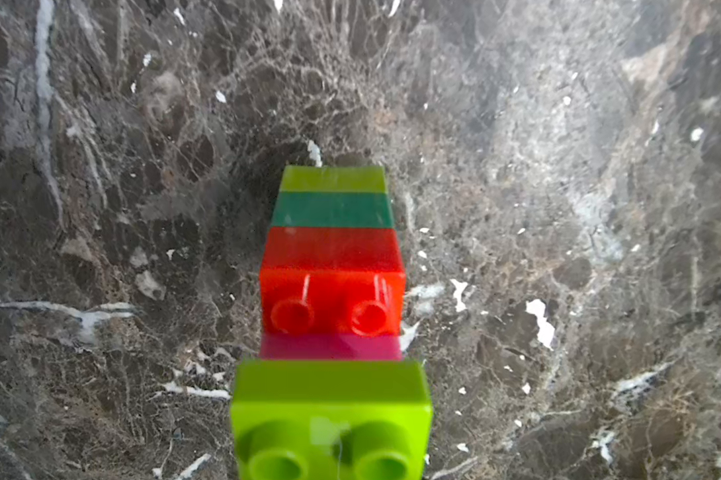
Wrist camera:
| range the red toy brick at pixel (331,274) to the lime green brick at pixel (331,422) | 1.3 in |
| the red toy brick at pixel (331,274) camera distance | 3.8 in |
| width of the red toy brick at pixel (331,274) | 1.2 in |
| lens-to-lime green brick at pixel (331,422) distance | 2.8 in |
